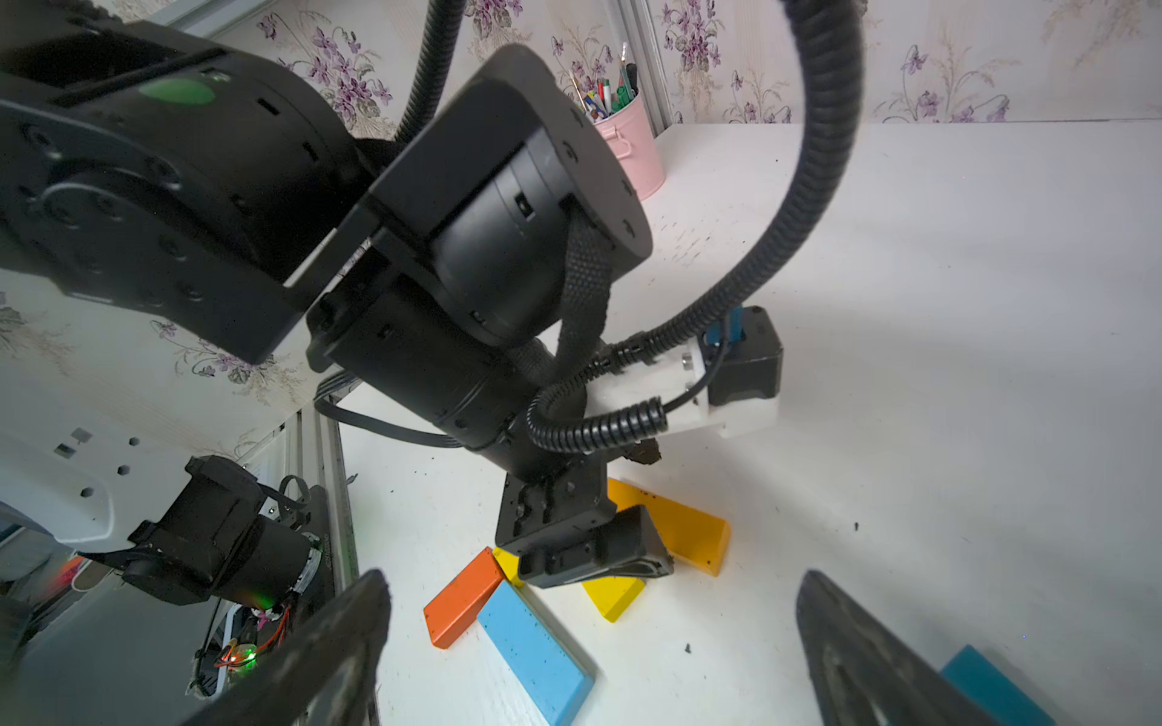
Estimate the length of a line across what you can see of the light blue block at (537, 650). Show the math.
Real span ≈ 3.0 cm
Opposite edges: (513, 672), (553, 637)
Span in the image = √((553 − 513)² + (672 − 637)²) = 53 px
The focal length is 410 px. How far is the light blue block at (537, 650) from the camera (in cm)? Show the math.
Distance = focal length × real span ÷ span in the image = 410 × 3.0 ÷ 53 = 23.2 cm
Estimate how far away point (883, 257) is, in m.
0.341
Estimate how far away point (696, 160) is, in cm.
59.1
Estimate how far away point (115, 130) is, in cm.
9.9
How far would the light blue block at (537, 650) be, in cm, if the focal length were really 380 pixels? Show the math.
Distance = focal length × real span ÷ span in the image = 380 × 3.0 ÷ 53 = 21.5 cm
